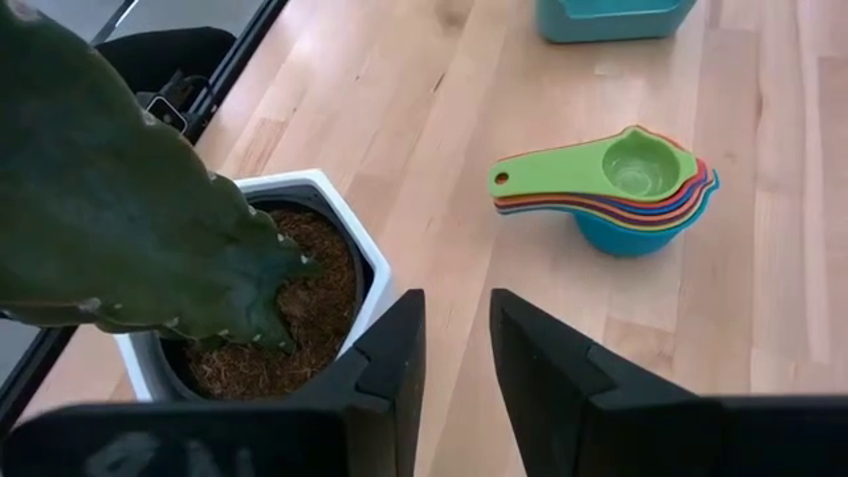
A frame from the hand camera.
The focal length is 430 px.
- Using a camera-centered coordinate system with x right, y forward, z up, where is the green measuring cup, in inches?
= (5.6, 11.3, 1.9)
